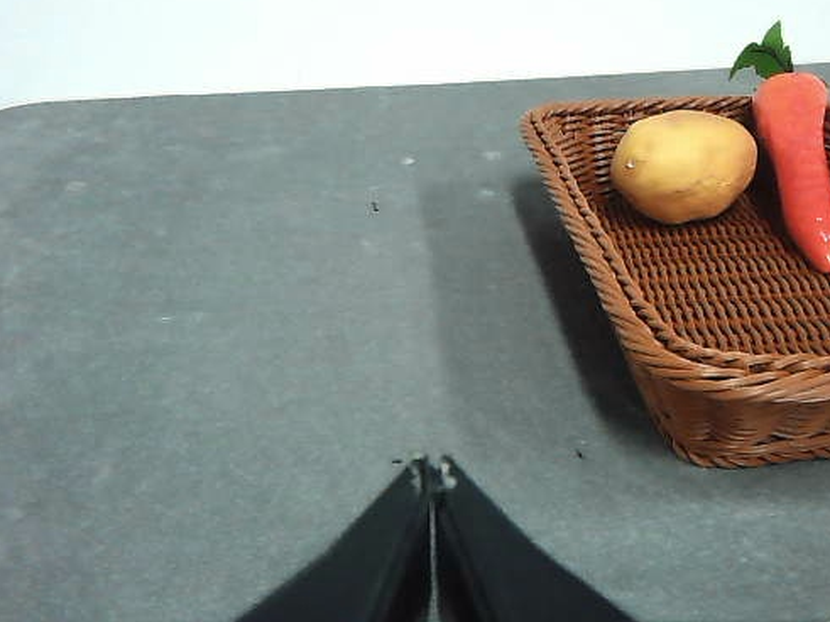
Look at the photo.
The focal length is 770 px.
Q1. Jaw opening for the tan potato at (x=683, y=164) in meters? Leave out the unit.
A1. 0.077

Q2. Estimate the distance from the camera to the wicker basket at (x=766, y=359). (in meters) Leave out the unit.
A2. 0.243

